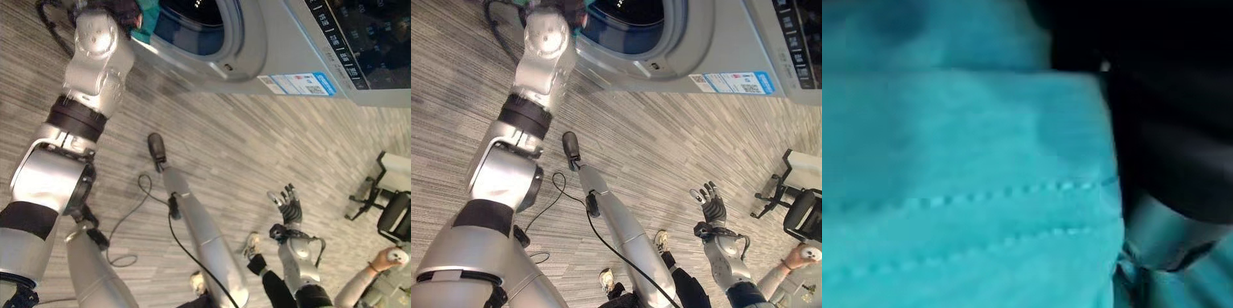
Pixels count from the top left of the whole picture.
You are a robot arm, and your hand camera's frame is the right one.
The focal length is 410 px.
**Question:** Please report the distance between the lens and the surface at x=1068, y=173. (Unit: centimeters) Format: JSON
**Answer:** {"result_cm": 5.8}

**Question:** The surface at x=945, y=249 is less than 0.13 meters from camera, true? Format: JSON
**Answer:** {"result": true}

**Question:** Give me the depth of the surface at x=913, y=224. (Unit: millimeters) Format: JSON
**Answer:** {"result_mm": 50}

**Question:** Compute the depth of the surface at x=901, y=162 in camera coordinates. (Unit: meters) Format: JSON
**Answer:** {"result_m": 0.049}

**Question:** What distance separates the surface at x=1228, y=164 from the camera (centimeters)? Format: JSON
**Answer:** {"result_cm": 6.2}

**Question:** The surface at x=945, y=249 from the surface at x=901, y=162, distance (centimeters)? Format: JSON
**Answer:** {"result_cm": 1.3}

